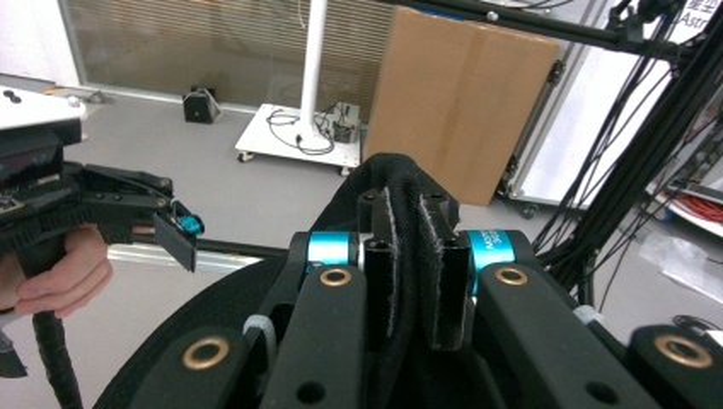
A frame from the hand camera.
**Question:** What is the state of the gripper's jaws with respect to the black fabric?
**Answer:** Closed around the fabric

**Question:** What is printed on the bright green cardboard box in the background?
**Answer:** The large cardboard box in the background is brown, not bright green, and no printing is visible on it.

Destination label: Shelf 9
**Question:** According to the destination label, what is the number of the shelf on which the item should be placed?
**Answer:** The item should be placed on shelf 9.

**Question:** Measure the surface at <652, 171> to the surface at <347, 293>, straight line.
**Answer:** 1.4 m.

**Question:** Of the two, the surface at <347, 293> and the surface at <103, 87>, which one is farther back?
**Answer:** The surface at <103, 87>.

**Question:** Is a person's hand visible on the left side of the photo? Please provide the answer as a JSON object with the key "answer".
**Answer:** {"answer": "yes"}

